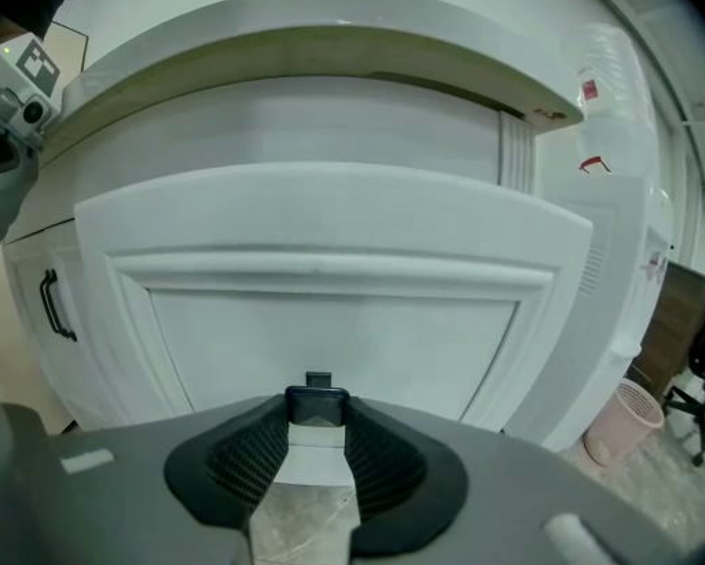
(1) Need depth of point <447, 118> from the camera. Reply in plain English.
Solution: Along the camera's viewing axis, point <447, 118> is 15.0 cm out.
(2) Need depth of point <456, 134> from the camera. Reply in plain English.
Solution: Along the camera's viewing axis, point <456, 134> is 15.5 cm out.
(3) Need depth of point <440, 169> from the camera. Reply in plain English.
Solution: Along the camera's viewing axis, point <440, 169> is 16.4 cm out.
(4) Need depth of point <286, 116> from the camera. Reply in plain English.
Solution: Along the camera's viewing axis, point <286, 116> is 13.3 cm out.
